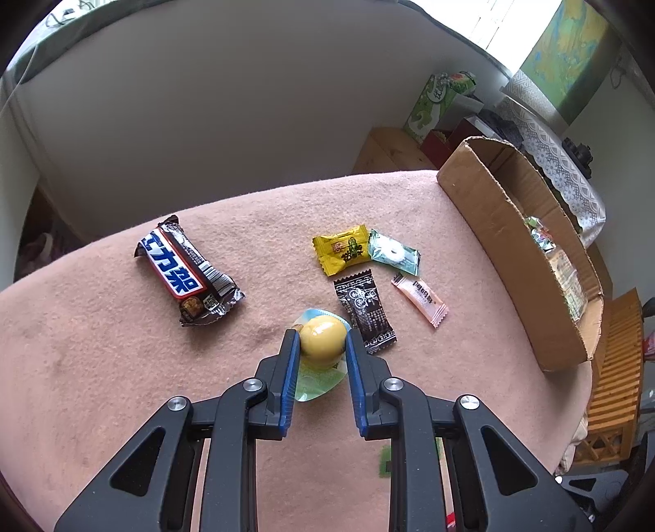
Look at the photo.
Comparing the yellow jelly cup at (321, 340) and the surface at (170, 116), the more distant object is the surface at (170, 116).
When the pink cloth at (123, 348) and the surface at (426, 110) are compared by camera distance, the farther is the surface at (426, 110).
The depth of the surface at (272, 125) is 22.4 in.
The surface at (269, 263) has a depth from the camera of 6.4 in.
